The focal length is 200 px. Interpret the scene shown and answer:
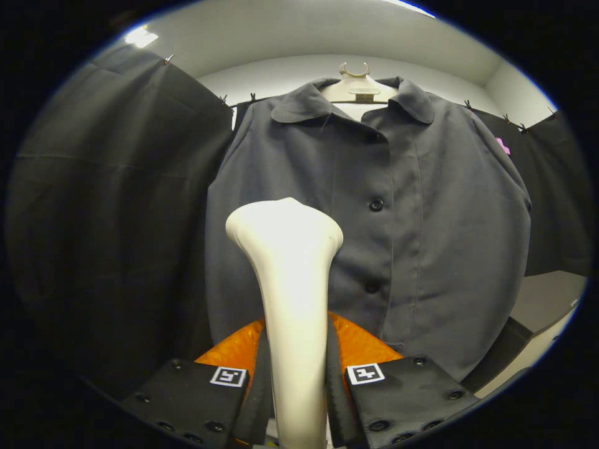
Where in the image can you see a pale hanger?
(355, 87)

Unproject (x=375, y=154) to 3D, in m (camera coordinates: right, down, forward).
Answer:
(0.089, -0.095, 0.218)

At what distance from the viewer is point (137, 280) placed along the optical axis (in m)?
0.476

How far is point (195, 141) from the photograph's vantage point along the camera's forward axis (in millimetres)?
799

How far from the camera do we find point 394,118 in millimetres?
220

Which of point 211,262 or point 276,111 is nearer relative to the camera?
point 211,262

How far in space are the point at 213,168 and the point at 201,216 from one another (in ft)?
1.002

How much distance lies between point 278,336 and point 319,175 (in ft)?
0.638

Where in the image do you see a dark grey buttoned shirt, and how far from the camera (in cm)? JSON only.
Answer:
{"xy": [431, 218], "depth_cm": 19.2}

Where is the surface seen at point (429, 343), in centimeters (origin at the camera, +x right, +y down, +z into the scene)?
(15.6, 16.1, 16.5)

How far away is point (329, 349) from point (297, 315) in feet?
0.099

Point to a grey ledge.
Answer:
(546, 299)

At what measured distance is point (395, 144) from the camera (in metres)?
0.215

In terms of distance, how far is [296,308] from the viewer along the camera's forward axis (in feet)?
0.357

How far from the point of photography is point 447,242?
0.599ft

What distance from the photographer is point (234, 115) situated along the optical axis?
3.881 ft

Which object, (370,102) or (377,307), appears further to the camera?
(370,102)

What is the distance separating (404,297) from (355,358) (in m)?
0.144

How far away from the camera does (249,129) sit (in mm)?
274

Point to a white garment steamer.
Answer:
(287, 268)

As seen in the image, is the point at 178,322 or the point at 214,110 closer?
the point at 178,322
